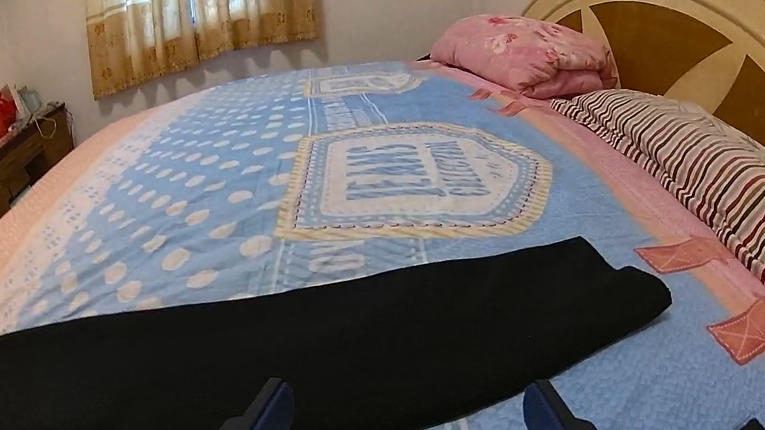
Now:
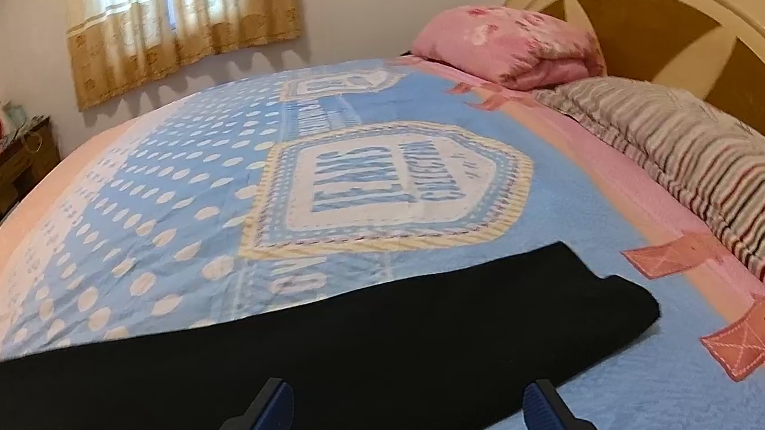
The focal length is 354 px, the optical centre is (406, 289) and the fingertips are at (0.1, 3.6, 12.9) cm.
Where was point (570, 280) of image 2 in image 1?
[589, 270]
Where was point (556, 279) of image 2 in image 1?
[576, 268]
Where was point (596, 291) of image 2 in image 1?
[612, 280]
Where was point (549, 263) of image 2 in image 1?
[570, 254]
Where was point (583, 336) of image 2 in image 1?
[603, 317]
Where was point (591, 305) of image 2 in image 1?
[608, 292]
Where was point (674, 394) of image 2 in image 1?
[684, 371]
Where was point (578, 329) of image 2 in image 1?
[599, 310]
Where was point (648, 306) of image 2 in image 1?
[660, 294]
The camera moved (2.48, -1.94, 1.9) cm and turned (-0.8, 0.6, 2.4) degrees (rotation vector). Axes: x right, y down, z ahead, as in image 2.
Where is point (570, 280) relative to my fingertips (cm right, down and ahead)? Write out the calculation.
Match in image 1: (589, 270)
Lens distortion: too large to triangulate
Estimated depth ≈ 25.3 cm
Right of the camera ≈ 12.7 cm
Down from the camera ≈ -0.7 cm
Offset = (right, down, depth) − fingertips = (12.7, -0.7, 25.3) − (0.1, 3.6, 12.9) = (12.6, -4.3, 12.4) cm
Would the fingertips close on that exact spot? no
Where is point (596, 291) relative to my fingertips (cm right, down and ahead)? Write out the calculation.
Match in image 1: (612, 280)
Lens distortion: too large to triangulate
Estimated depth ≈ 23.4 cm
Right of the camera ≈ 14.0 cm
Down from the camera ≈ 0.2 cm
Offset = (right, down, depth) − fingertips = (14.0, 0.2, 23.4) − (0.1, 3.6, 12.9) = (13.9, -3.4, 10.5) cm
Would the fingertips close on that exact spot? no
